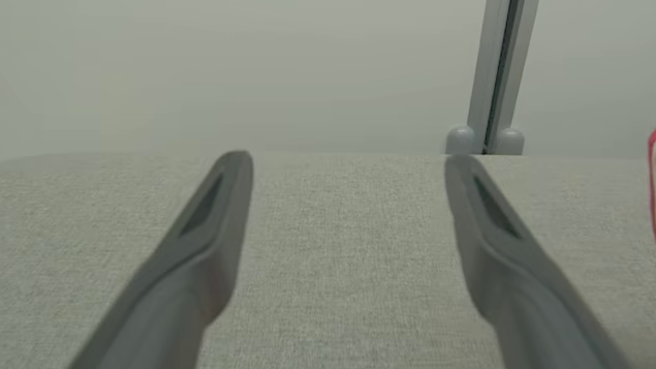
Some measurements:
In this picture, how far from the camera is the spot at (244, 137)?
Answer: 759 mm.
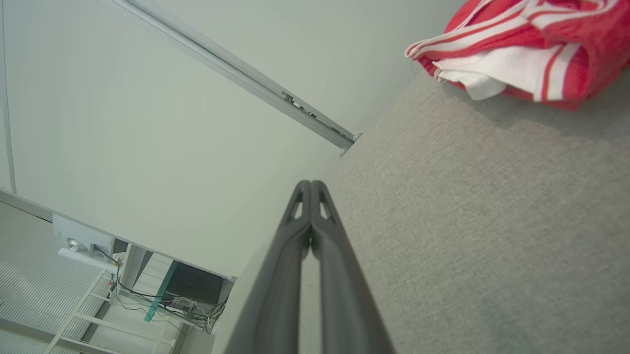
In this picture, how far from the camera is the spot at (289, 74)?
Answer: 673 mm.
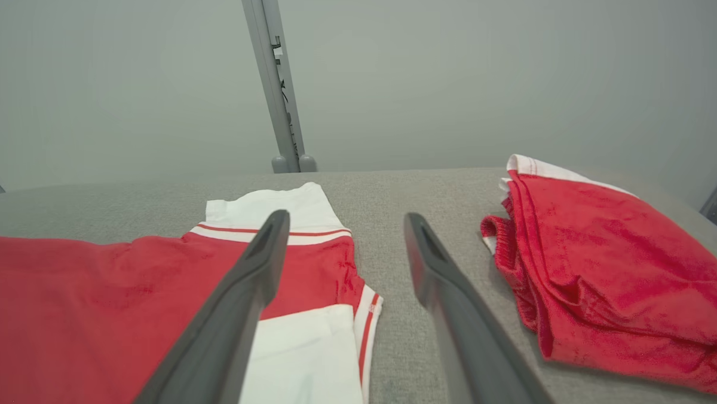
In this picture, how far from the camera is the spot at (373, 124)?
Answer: 658 mm.
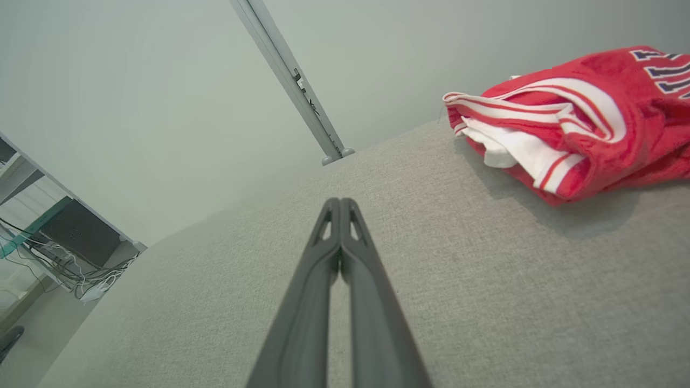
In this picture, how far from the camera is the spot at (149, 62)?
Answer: 696 mm.
